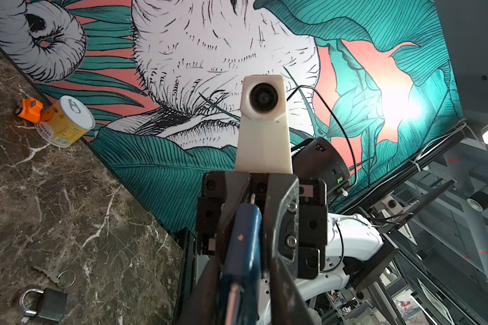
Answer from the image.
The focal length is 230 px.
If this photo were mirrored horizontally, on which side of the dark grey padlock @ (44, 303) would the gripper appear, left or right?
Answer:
Left.
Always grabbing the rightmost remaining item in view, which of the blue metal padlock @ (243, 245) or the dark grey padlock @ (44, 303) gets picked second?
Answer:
The dark grey padlock.
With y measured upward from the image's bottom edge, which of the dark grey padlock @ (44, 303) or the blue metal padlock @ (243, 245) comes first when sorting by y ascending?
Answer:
The dark grey padlock.
